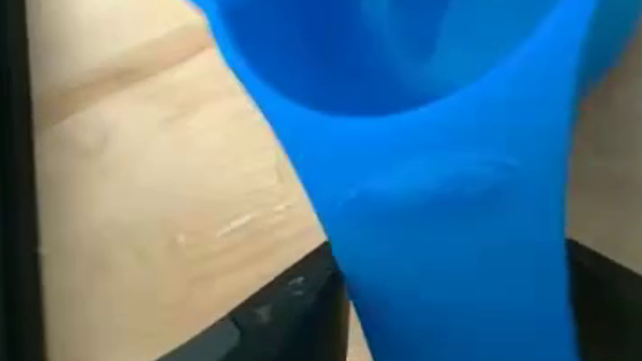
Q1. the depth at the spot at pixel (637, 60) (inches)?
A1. The spot at pixel (637, 60) sits about 4.2 inches away.

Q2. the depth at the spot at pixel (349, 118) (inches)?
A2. The spot at pixel (349, 118) sits about 3.5 inches away.

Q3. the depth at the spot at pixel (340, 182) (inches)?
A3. The spot at pixel (340, 182) sits about 3.6 inches away.

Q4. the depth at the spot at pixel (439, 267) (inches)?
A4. The spot at pixel (439, 267) sits about 3.4 inches away.

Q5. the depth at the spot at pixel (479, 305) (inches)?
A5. The spot at pixel (479, 305) sits about 3.3 inches away.

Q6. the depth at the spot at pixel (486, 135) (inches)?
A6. The spot at pixel (486, 135) sits about 3.0 inches away.

